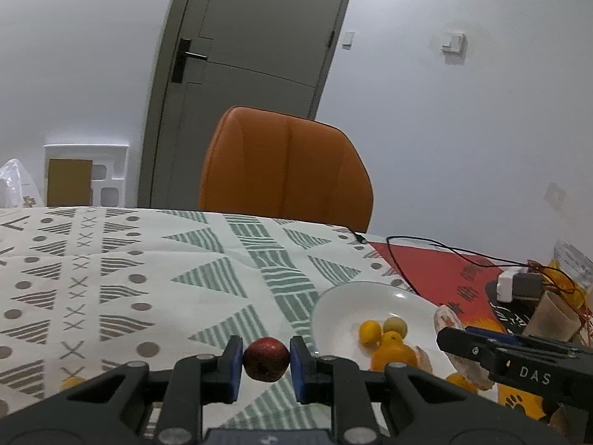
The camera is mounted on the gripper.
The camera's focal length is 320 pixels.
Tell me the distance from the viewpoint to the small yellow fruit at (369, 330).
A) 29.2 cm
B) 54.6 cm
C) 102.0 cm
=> A)
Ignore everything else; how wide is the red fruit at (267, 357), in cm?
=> 1.9 cm
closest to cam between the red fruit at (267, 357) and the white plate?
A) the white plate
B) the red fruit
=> B)
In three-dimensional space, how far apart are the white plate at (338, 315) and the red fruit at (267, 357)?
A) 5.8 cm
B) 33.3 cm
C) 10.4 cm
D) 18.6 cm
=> D)
